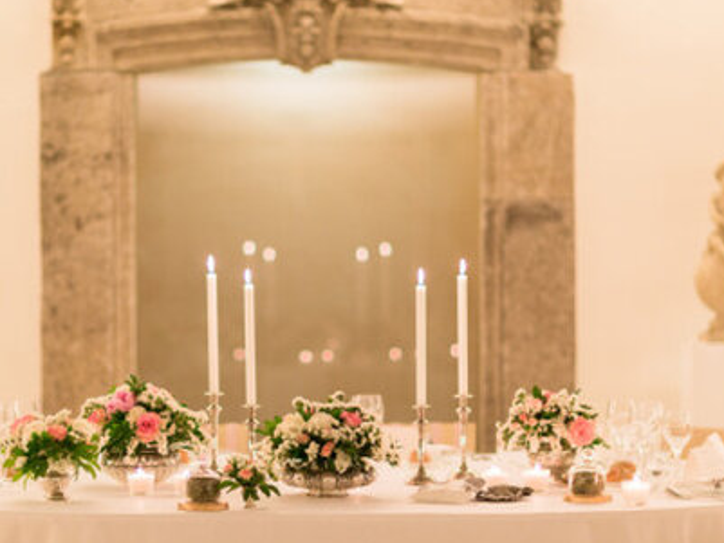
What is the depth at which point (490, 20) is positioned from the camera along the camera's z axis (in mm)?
6614

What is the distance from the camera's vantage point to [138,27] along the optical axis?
21.3 feet

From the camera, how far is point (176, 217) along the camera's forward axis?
7.27 m

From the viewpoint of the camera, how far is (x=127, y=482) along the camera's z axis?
137 inches

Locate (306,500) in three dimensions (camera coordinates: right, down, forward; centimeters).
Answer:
(-13, 54, 329)

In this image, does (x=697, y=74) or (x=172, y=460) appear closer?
(x=172, y=460)

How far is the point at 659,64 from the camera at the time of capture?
264 inches

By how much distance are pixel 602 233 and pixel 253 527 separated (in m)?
3.94

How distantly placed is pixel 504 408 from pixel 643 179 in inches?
49.9

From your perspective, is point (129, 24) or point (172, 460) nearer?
point (172, 460)

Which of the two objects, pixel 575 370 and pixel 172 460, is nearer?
pixel 172 460

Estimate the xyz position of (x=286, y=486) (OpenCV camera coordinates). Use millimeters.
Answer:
(-194, 550, 3565)

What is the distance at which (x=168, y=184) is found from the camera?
7.29m

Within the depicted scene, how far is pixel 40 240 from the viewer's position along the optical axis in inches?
254

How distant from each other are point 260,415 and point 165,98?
1.71 metres

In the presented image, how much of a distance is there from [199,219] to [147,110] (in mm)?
652

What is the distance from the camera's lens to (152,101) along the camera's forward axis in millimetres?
6969

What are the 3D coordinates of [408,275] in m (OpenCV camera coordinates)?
(0.24, 0.02, 7.34)

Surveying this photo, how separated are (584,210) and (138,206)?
88.5 inches

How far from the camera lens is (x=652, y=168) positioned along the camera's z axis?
22.0 ft

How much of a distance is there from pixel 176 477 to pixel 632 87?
3761mm
